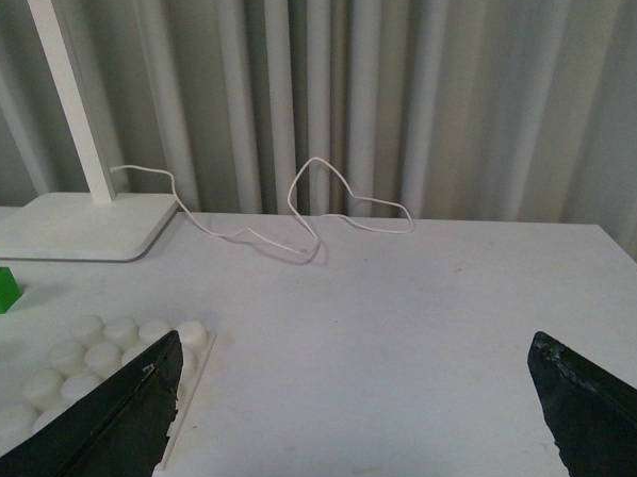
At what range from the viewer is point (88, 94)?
1.823ft

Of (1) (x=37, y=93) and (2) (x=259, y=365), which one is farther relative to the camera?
(1) (x=37, y=93)

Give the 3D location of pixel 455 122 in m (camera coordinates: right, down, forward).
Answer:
(0.182, -0.154, 0.569)

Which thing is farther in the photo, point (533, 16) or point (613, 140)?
point (613, 140)

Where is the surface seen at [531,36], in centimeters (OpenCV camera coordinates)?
(24.9, -23.7, 50.2)

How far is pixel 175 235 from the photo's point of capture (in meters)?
0.55

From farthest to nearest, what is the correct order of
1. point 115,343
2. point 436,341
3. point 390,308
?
point 390,308 → point 436,341 → point 115,343

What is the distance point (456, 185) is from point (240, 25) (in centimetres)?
36.1

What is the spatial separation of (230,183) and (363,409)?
423mm

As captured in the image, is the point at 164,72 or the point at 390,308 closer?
the point at 390,308

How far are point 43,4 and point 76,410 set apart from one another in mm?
558

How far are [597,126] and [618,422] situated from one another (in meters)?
0.62

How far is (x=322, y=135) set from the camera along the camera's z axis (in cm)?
55.6

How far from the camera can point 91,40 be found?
0.55 metres

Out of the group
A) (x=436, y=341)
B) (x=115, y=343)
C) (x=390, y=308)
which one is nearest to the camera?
(x=115, y=343)

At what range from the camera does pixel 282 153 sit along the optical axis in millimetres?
574

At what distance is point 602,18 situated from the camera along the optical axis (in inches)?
19.75

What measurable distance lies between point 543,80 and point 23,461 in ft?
1.91

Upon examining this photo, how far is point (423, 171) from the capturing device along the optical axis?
0.57 m

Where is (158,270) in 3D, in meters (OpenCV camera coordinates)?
(-0.183, 0.037, 0.481)

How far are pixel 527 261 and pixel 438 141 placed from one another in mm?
194

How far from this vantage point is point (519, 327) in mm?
397

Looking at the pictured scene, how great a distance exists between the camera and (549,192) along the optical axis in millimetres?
610
